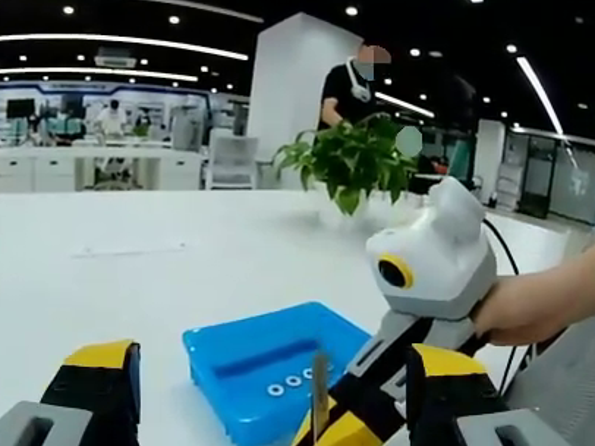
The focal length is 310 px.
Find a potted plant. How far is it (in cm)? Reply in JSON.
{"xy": [349, 160], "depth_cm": 71.2}
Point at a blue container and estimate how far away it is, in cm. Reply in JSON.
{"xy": [248, 361], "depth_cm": 29.3}
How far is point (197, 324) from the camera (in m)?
0.358
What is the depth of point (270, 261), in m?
0.592
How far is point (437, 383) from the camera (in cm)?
7.6
